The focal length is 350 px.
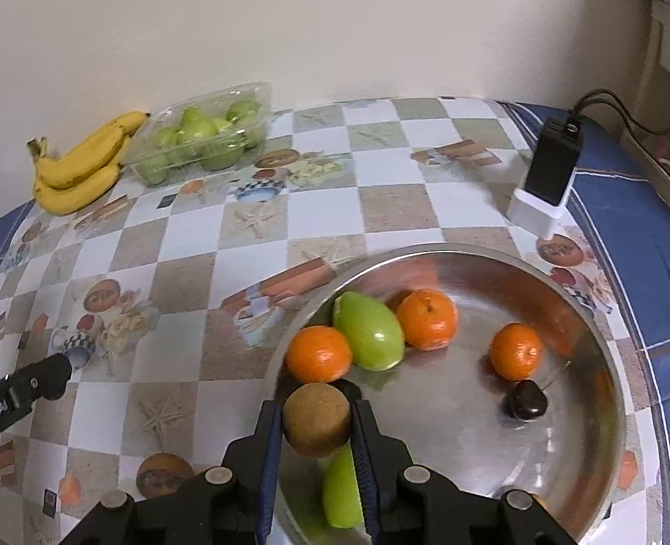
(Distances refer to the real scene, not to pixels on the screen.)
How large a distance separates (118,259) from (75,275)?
0.231ft

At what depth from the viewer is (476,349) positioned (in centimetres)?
22.3

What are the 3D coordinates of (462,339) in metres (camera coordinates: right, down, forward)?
(0.091, 0.045, 0.228)

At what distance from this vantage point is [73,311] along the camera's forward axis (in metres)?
0.288

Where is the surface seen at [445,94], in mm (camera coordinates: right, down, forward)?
(162, -264, 437)

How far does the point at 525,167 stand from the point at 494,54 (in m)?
0.198

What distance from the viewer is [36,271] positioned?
341 mm

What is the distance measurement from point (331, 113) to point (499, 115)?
22.5 cm

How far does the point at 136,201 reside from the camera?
0.379 m

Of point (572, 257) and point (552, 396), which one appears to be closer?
point (552, 396)

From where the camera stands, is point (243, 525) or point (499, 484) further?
point (499, 484)

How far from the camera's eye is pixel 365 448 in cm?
8.4

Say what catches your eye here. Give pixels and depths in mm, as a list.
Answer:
- dark cherry (525,400): 180 mm
- brown round fruit (317,419): 106 mm
- green fruit (341,489): 154 mm
- green mango (369,330): 203 mm
- white block (534,212): 266 mm
- steel bowl (593,341): 184 mm

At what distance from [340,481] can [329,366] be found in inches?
2.52

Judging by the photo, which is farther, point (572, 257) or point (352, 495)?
point (572, 257)

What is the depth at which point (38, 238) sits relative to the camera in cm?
38.9

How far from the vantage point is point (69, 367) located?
16.0cm

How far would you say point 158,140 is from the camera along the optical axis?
0.402 m
